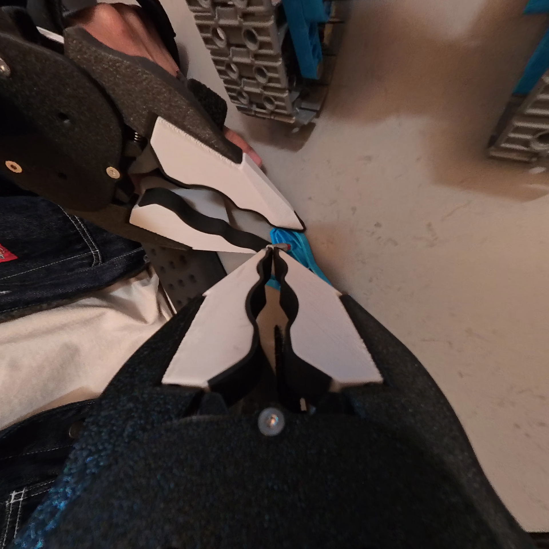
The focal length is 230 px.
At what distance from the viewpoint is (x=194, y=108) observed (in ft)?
0.323

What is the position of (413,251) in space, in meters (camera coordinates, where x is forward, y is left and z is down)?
(0.135, -0.082, -0.013)

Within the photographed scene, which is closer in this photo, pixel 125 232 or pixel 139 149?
pixel 139 149

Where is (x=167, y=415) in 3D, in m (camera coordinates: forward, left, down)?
(0.056, 0.026, 0.034)

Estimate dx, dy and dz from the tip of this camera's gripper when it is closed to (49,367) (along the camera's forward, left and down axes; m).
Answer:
(0.090, 0.236, 0.113)

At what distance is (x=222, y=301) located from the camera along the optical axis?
0.092 metres

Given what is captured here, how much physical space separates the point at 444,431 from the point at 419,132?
0.128m

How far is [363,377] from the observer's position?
0.064 m

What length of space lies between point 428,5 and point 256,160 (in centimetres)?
10.3

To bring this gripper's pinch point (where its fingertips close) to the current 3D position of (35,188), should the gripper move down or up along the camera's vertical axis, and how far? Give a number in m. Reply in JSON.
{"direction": "up", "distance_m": 0.029}

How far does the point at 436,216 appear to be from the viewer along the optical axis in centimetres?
12.3

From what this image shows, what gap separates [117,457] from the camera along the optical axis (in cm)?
4.6

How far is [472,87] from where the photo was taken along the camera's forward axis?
0.100 metres

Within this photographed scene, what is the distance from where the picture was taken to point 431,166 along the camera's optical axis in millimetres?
117

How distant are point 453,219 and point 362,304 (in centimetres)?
7.4

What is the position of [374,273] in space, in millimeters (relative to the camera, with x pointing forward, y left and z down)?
(152, -66, -1)

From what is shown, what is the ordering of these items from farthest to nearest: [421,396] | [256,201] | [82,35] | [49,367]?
1. [49,367]
2. [256,201]
3. [82,35]
4. [421,396]

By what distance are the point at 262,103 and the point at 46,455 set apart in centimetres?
39.1

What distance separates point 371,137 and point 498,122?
0.052m

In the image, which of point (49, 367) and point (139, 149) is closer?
point (139, 149)

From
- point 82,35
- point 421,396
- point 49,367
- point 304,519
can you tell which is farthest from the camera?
point 49,367

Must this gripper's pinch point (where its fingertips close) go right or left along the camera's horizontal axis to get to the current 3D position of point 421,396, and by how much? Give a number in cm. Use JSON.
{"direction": "right", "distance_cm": 3.9}

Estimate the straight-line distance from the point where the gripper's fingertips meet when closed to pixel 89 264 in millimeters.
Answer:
242

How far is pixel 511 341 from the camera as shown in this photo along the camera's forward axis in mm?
125

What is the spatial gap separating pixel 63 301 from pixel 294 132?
292 mm

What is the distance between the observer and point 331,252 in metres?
0.163

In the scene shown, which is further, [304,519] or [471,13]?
[471,13]
